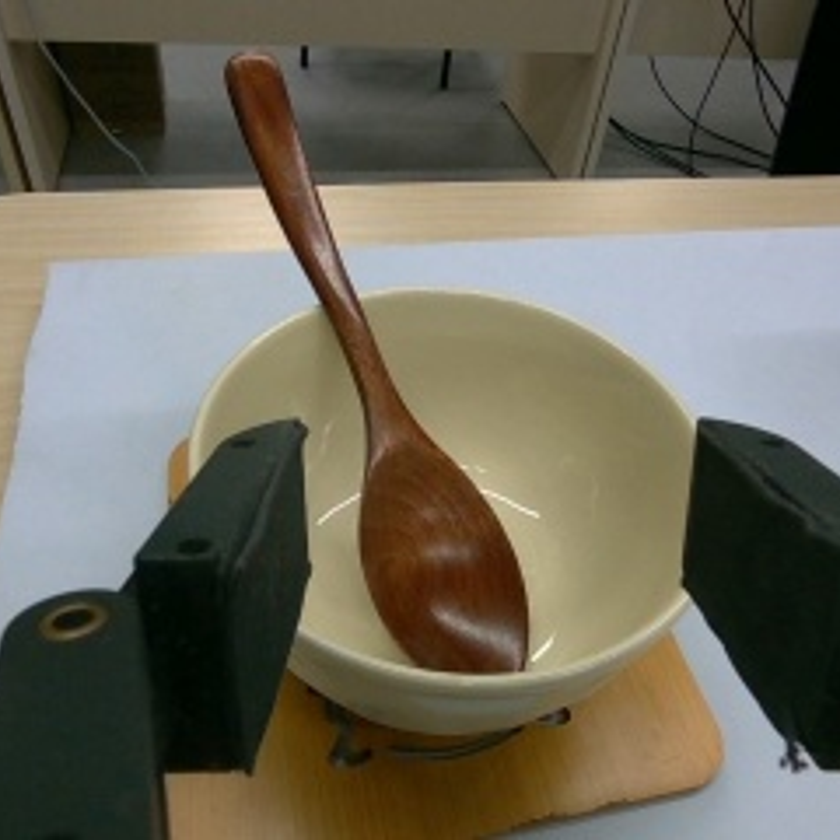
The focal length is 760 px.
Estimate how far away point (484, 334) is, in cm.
22.2
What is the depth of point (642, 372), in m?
0.202
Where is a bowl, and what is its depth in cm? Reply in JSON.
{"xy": [565, 428], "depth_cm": 22.3}
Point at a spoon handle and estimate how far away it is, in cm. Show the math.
Location: (253, 78)
Opposite edges: (243, 54), (378, 414)
Span in pixels = √((378 − 243)² + (414 − 54)²) = 384 px
Real span ≈ 10.7 cm
Depth = focal length × real span / span in pixels = 760 × 10.7 / 384 = 21.2 cm
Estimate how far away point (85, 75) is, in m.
1.723
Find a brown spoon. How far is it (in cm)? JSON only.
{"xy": [439, 565], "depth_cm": 19.0}
